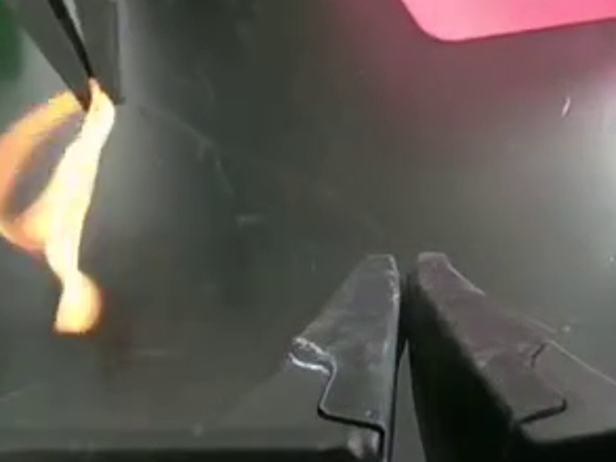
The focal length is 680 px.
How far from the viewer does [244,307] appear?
281 millimetres

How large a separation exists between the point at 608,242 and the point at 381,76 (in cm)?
14.5

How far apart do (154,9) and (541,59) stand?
0.736 ft

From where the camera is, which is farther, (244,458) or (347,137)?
(347,137)

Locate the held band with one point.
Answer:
(49, 200)

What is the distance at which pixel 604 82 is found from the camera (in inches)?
15.02

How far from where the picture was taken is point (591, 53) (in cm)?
39.6

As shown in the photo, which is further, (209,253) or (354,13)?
(354,13)

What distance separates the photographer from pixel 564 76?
38.1 cm

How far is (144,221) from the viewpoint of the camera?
0.300 metres

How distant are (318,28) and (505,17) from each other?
0.109 m

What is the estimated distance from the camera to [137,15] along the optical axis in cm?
37.8

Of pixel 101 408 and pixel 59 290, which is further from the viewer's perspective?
pixel 59 290

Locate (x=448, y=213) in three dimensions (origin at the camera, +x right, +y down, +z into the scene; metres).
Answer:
(0.066, -0.009, 0.317)

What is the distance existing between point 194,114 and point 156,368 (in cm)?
13.2

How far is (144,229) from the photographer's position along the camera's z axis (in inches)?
11.72

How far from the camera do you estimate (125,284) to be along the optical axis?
0.282 metres

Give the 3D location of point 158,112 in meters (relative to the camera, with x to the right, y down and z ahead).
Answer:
(-0.073, -0.059, 0.337)
